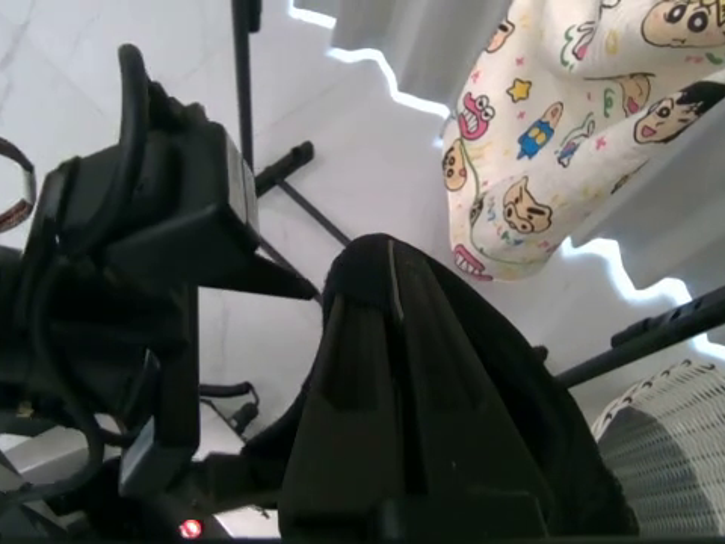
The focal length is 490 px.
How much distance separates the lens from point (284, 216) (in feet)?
3.63

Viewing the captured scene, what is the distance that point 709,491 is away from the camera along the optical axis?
27.32 inches

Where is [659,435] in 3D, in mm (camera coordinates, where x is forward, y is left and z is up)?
(743, -438, -243)

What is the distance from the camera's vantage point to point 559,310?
1132mm

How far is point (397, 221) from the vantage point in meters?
1.16

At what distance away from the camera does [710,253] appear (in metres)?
1.06

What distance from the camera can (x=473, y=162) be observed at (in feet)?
1.71

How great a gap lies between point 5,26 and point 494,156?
1.33 m

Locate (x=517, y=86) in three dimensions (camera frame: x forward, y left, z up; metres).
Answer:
(0.482, -0.149, 0.179)

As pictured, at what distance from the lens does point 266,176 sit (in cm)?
111.4

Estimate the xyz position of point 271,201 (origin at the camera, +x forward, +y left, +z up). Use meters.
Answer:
(1.118, 0.210, 0.161)

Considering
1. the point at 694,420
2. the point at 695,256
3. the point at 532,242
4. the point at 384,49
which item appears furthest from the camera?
the point at 384,49

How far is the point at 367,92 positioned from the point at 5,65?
2.900 ft

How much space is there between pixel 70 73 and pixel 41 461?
957mm

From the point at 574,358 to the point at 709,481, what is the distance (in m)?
0.41

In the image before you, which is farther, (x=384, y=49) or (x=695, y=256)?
(x=384, y=49)

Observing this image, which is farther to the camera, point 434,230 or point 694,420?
point 434,230

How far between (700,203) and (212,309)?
3.298 ft

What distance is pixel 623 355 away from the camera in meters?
0.61

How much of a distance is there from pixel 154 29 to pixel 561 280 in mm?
1205

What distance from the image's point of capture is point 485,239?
44.5 cm

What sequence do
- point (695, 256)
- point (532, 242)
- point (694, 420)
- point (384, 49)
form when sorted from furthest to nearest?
point (384, 49) → point (695, 256) → point (694, 420) → point (532, 242)

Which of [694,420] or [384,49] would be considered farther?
[384,49]
